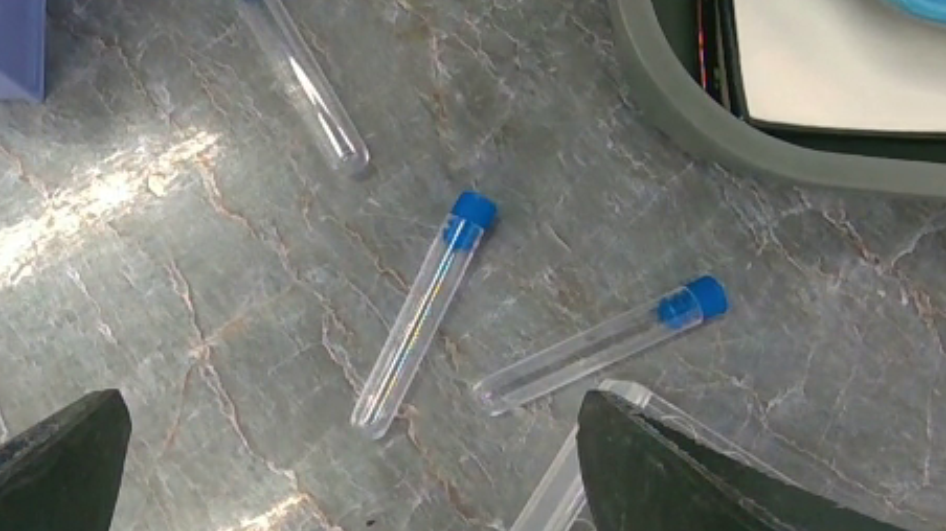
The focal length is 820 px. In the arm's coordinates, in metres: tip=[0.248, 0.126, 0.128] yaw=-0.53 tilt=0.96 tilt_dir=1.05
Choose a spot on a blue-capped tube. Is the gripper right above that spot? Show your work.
Blue-capped tube: at (474, 214)
Where the gripper would land: (356, 401)
Error right in the image ≈ 0.038 m
Error up in the image ≈ 0.058 m
Image right, in the arm's axes = (cos(yaw), sin(yaw)) = (cos(-0.53), sin(-0.53)) = (0.863, -0.506)
Image up, in the arm's axes = (-sin(yaw), cos(yaw)) = (0.506, 0.863)
Move = error right × image right + error up × image up = 0.038 × (0.863, -0.506) + 0.058 × (0.506, 0.863) = (0.062, 0.031) m
Goal = tip + move = (0.248, 0.126) + (0.062, 0.031) = (0.310, 0.157) m
Distance to move = √(0.062² + 0.031²) = 0.069 m
Lined up (within 0.02 m)? 0.069 ≥ 0.02, so no
